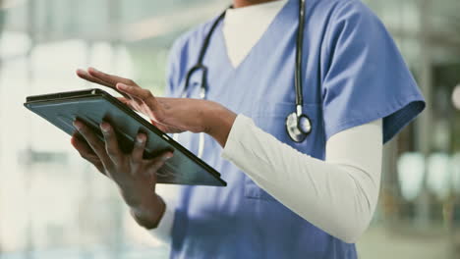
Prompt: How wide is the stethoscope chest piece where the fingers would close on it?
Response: 4.2 centimetres

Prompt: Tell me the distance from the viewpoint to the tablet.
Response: 97.2 centimetres

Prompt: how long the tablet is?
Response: 25.8 centimetres

